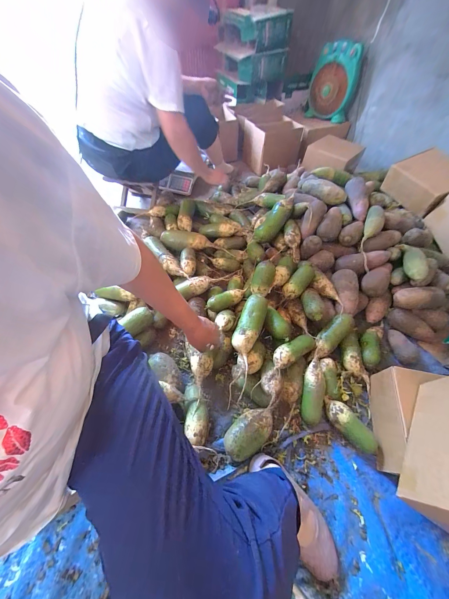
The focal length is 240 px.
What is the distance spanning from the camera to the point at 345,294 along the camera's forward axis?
76.2cm

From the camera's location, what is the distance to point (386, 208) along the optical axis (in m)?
0.957

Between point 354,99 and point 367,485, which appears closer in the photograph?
point 367,485

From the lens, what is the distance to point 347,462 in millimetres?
586

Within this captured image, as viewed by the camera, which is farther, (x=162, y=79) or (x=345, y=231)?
(x=345, y=231)

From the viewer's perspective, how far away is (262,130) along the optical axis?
1247 mm

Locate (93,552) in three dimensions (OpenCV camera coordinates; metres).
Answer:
(-0.270, 0.522, 0.486)

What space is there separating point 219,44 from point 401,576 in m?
1.965

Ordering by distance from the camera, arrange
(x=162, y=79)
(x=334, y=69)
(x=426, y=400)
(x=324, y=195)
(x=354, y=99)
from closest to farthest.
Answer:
1. (x=426, y=400)
2. (x=162, y=79)
3. (x=324, y=195)
4. (x=334, y=69)
5. (x=354, y=99)

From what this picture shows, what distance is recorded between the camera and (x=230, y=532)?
8.80 inches

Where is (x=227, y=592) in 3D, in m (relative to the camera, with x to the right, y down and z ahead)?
(0.003, 0.251, 0.202)

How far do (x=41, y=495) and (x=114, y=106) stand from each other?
94.8cm

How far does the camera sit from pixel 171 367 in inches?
26.36

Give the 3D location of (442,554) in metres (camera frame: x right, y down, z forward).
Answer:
(0.449, 0.526, 0.487)

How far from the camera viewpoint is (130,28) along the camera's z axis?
0.576 metres

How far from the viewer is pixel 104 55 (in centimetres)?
64.1

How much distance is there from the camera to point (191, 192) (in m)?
1.277

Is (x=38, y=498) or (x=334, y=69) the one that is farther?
(x=334, y=69)

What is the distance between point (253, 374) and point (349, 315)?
34.8cm

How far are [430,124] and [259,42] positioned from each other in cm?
86.7

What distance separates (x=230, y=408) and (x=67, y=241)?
0.615 m

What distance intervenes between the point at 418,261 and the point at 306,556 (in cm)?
81.4

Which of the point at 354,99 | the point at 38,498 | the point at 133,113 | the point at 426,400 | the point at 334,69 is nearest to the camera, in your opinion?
the point at 38,498
